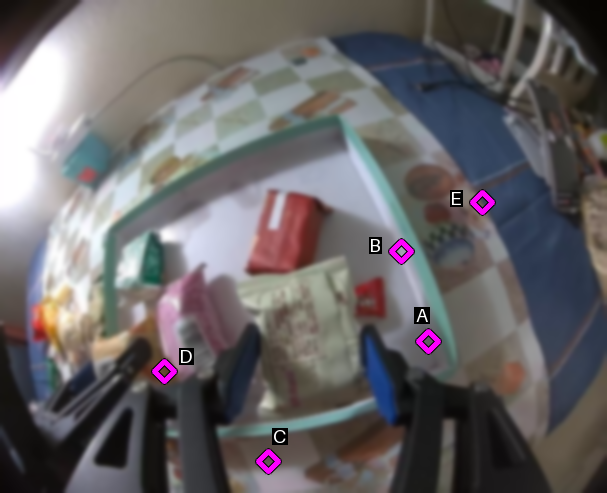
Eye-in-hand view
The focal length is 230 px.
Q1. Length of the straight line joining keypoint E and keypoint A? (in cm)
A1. ~13.8cm

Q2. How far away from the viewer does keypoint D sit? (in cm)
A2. ~14.6cm

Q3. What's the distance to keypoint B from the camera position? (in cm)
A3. ~16.7cm

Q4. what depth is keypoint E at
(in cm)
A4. ~16.5cm

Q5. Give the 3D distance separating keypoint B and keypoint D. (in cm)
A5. ~20.9cm

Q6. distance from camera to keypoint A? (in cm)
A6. ~14.8cm

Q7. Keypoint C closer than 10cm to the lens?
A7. No

